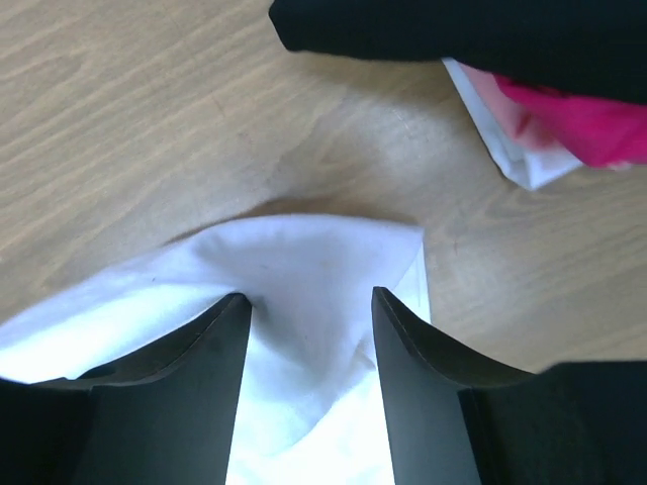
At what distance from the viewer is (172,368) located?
0.077 m

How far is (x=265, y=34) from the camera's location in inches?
7.63

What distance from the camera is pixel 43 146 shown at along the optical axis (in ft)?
0.689

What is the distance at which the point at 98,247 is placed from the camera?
21.9 cm

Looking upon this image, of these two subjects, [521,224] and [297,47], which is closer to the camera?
[297,47]

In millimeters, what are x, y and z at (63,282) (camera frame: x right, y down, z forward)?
(-150, 22, 224)

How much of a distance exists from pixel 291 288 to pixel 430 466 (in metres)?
0.128

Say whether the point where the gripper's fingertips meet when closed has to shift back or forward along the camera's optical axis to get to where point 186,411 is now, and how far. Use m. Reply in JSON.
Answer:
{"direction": "back", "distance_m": 0.067}

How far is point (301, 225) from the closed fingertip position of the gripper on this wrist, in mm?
57

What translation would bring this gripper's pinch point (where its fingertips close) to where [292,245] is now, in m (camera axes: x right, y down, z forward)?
(-0.011, -0.019, 0.047)

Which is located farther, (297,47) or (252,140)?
(252,140)

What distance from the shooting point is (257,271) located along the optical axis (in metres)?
0.193

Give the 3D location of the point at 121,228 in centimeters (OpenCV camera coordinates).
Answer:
(-11.2, -0.9, 21.6)

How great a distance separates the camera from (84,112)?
205 millimetres

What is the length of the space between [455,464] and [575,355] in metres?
0.193

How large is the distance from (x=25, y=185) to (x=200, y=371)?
194 millimetres

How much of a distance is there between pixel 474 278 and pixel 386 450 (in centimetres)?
11.4

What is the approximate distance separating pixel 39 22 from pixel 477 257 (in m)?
0.254

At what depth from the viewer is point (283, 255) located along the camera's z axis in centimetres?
19.6

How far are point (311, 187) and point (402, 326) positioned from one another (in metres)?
0.119

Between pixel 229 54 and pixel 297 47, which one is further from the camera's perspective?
pixel 229 54

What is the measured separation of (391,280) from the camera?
20.1 cm

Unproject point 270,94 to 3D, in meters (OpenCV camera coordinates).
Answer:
(-0.028, -0.075, 0.199)

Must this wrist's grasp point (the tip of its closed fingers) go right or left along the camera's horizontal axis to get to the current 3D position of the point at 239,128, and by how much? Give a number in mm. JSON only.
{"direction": "left", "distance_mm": 39}

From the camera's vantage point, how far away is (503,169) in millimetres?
195
